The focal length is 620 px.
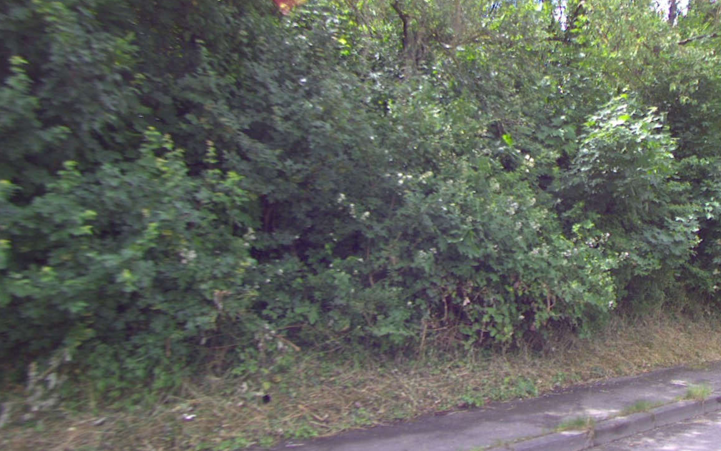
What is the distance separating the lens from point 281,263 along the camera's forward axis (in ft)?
20.3

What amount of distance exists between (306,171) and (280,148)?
0.40 metres

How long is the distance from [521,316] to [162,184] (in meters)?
4.35

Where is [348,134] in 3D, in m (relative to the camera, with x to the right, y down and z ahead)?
(-0.09, -0.80, 5.83)

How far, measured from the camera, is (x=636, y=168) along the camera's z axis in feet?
27.4

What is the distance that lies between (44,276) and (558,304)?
538 centimetres

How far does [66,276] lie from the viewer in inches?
175

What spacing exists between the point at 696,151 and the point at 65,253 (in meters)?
9.78

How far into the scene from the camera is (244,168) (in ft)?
20.2

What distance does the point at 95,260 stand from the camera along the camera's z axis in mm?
4333

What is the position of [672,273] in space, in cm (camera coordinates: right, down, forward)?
(522, 76, 979)

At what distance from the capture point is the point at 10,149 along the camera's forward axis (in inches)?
177

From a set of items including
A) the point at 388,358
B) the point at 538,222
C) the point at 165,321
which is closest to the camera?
the point at 165,321

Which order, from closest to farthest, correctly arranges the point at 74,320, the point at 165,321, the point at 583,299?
the point at 74,320 → the point at 165,321 → the point at 583,299

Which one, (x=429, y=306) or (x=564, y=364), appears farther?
(x=564, y=364)

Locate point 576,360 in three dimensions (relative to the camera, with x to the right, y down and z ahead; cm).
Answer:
(281, 168, 771)

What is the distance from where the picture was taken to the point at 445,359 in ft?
22.7

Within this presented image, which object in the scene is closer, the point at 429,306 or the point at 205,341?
the point at 205,341

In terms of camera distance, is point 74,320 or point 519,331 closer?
point 74,320

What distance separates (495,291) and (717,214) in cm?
538

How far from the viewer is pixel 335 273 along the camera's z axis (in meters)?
6.82

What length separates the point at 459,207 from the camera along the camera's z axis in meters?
7.10

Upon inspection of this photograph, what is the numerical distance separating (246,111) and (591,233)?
15.4 feet
